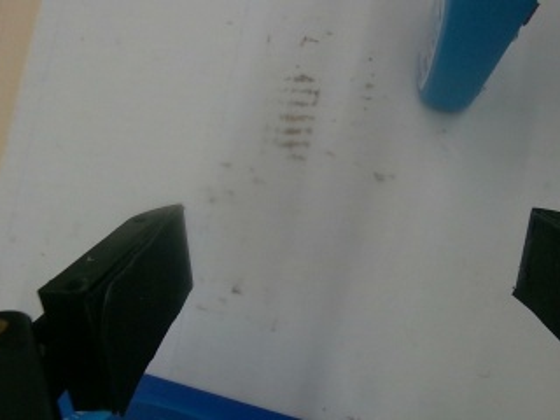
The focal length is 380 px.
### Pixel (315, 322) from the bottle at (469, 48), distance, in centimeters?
21.4cm

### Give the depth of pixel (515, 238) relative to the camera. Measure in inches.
10.5in

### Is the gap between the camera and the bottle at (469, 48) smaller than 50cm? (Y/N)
Y

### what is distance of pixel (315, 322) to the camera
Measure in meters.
0.293m

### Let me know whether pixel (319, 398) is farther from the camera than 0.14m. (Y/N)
Y

